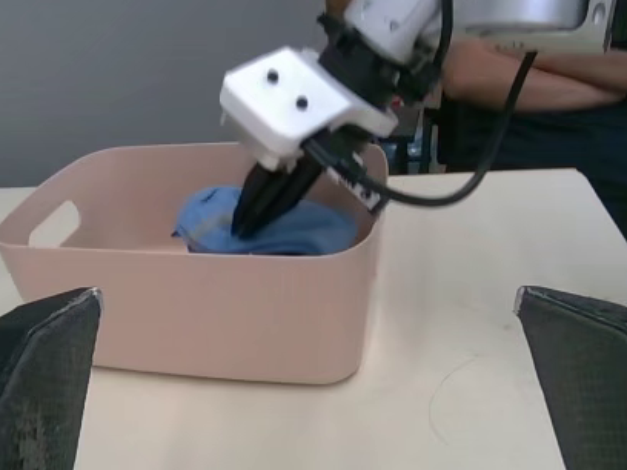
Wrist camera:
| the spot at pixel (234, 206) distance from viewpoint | 40 centimetres |
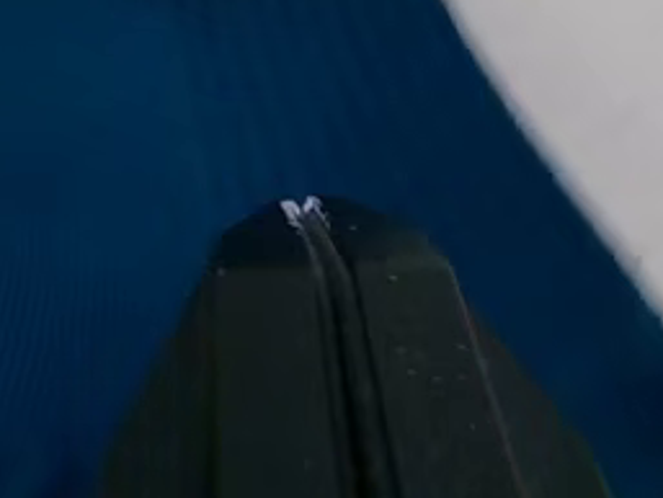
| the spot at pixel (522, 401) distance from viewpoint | 7 centimetres |
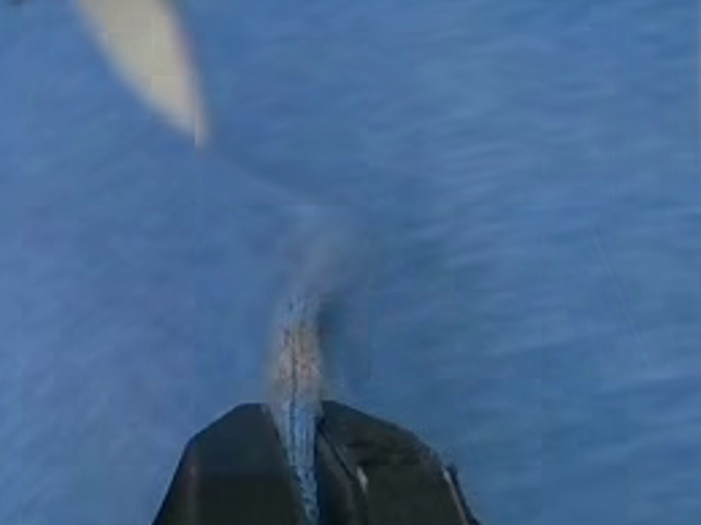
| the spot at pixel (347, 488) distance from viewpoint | 8 centimetres |
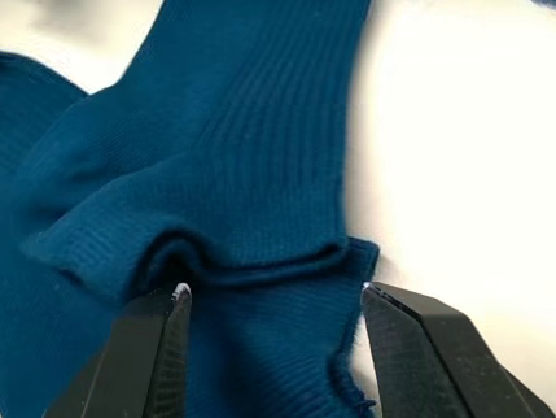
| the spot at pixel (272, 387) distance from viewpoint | 10 centimetres |
